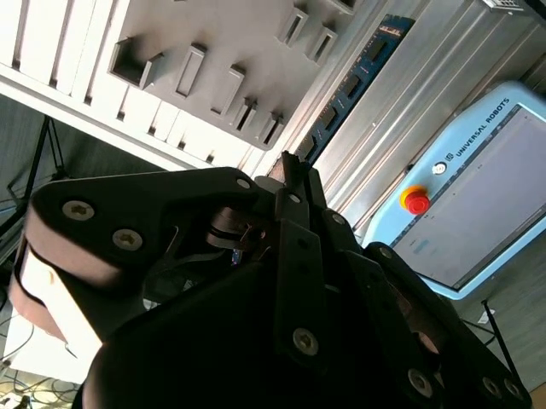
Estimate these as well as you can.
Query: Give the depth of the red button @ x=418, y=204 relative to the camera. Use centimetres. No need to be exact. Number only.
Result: 43
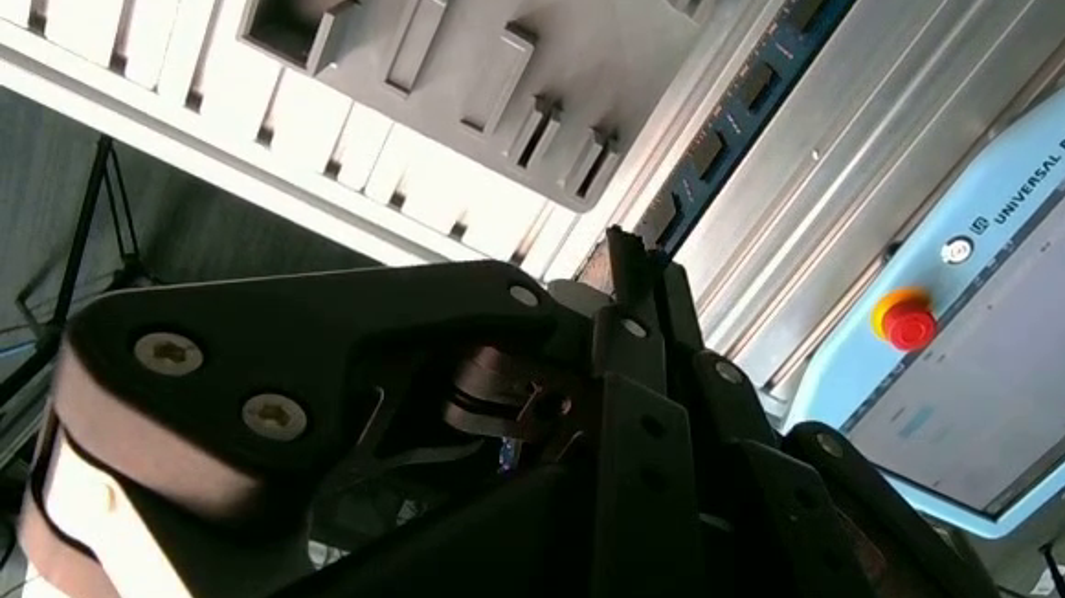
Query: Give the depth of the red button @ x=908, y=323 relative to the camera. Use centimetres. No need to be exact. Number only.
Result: 42
